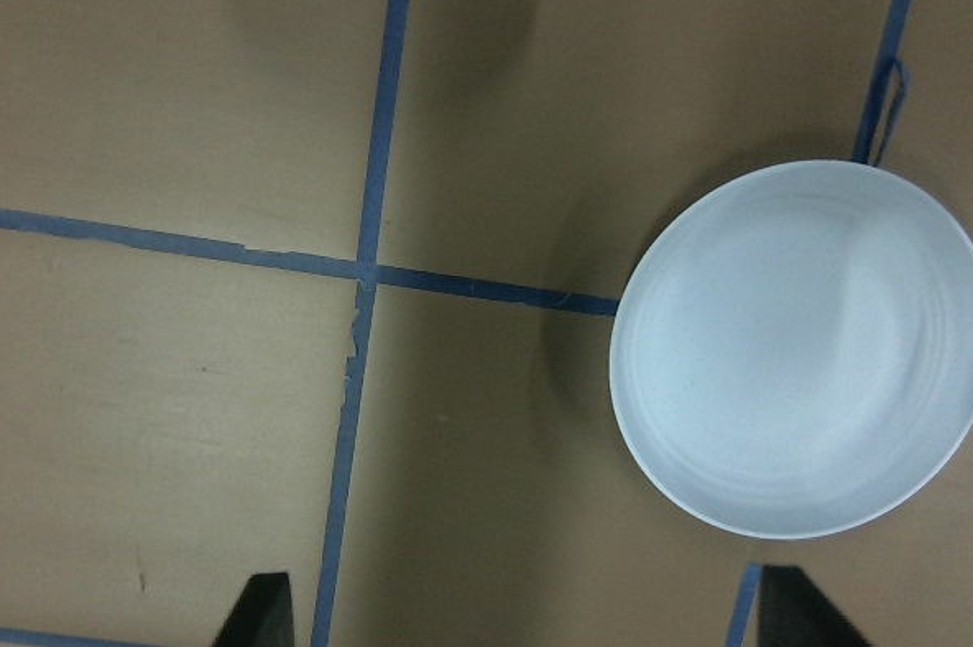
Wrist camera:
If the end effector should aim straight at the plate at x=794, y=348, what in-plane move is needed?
Right: 167 millimeters; up: 8 millimeters.

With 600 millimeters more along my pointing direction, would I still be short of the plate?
No.

